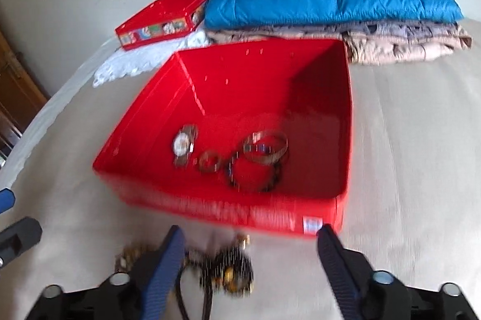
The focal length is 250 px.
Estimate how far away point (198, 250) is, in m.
0.23
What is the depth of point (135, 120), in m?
0.29
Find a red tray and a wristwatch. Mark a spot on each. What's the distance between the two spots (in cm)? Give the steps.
Red tray: pixel (238, 90), depth ≈ 36.1 cm
Wristwatch: pixel (183, 143), depth ≈ 29.6 cm
Gap across the image ≈ 10.5 cm
Depth gap = 36.1 − 29.6 = 6.5 cm
Total distance = √(gap across the image² + depth gap²) = √(10.5² + 6.5²) = 12.3 cm
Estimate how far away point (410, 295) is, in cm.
6.2
